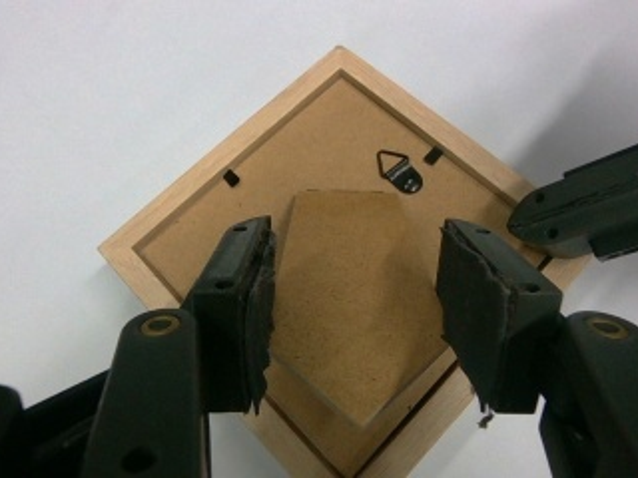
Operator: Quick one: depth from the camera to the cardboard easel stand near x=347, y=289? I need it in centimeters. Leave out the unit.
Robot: 10.1
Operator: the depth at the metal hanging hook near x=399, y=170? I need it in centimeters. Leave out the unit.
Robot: 15.4
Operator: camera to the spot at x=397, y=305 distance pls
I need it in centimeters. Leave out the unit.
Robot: 9.8
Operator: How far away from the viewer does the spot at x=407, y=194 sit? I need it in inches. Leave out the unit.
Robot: 5.9
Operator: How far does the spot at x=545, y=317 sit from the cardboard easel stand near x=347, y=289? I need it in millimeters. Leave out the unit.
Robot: 43
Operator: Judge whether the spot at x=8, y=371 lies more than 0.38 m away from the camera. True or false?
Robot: false
